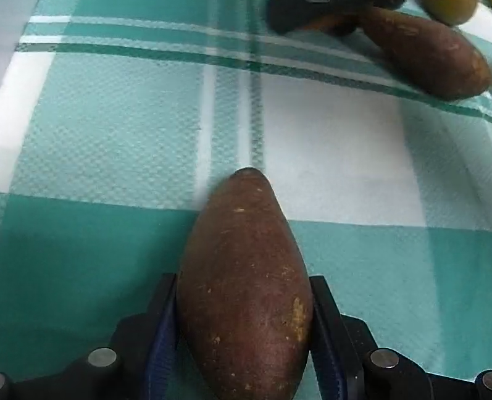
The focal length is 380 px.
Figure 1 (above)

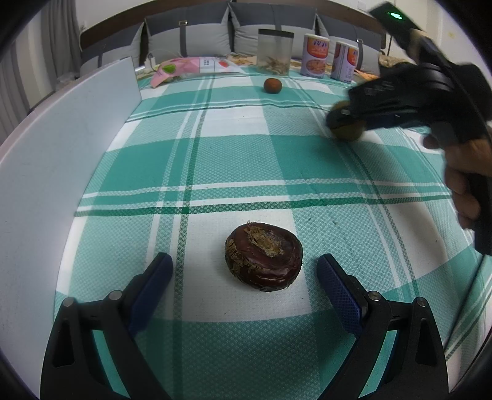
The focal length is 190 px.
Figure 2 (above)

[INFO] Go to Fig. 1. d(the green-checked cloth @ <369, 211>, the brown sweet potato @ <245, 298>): 8.2 cm
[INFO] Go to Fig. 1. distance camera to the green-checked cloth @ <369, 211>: 15.9 cm
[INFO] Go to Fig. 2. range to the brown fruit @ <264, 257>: 9.5 cm
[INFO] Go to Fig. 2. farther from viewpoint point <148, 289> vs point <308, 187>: Point <308, 187>
